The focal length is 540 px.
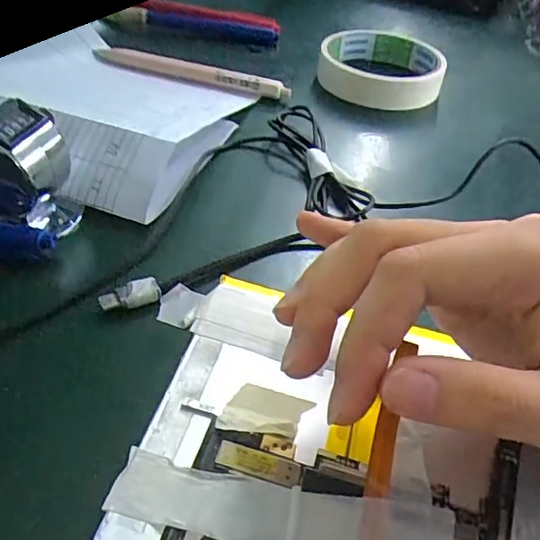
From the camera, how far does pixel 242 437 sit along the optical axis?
0.176 metres

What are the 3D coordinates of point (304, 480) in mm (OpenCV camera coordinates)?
(11, 65, 168)

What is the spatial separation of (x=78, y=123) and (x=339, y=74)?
18.0cm

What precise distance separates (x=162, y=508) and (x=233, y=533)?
0.022m

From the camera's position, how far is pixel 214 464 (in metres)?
0.170

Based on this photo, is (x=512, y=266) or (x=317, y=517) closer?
(x=512, y=266)

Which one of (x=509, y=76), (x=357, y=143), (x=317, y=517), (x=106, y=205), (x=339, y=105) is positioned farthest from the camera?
(x=509, y=76)

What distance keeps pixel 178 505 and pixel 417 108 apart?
304mm

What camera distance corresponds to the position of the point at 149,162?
26.0cm

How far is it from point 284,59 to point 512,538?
1.152ft

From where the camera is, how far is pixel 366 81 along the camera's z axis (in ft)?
1.171

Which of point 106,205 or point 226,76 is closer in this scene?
point 106,205

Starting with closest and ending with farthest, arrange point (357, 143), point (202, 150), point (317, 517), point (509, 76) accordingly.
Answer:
point (317, 517)
point (202, 150)
point (357, 143)
point (509, 76)

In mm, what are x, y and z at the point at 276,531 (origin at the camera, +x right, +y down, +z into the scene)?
(2, 75, 155)

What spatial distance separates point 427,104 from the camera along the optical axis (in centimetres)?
37.6

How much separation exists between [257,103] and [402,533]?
27.8 centimetres

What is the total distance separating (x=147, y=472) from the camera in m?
0.167

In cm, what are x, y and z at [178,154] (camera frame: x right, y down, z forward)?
(-4.8, -6.0, 28.5)

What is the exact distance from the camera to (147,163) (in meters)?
0.259

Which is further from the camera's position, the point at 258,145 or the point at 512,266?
the point at 258,145

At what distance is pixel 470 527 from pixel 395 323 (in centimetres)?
7.6

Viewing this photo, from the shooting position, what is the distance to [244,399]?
19.0 cm

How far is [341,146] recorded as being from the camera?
32.2cm
